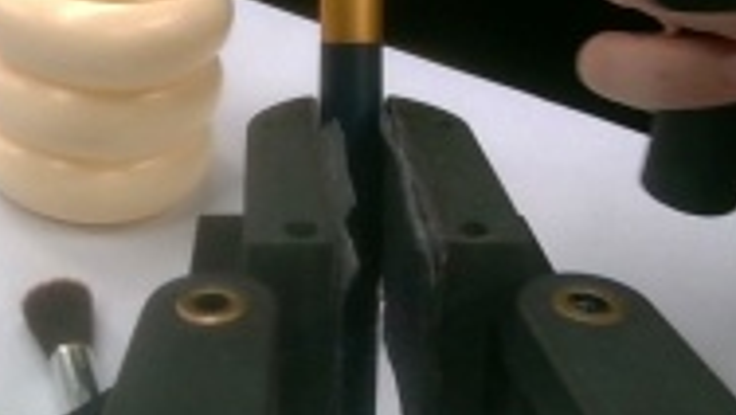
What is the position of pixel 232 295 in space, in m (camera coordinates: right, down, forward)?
(-0.011, 0.007, 0.068)

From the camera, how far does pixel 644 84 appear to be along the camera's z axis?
21.4cm

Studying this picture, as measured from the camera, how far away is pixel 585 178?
466 millimetres

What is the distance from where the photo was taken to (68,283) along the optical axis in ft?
0.955

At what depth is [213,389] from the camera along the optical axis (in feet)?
0.195

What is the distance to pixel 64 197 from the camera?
32.7cm

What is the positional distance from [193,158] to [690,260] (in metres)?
0.239

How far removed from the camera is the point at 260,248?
2.88 inches

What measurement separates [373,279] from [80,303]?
21.8 centimetres

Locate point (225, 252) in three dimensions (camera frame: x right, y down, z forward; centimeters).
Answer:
(-1.5, 0.5, 8.8)

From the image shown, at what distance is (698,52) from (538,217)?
0.221 m

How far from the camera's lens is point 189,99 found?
12.95 inches

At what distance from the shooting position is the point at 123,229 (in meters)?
0.347

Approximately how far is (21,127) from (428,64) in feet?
0.956

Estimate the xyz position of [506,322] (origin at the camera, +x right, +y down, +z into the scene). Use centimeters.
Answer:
(1.1, 0.9, 7.4)

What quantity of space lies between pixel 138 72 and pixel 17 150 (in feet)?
0.214

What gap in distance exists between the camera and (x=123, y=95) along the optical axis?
308mm
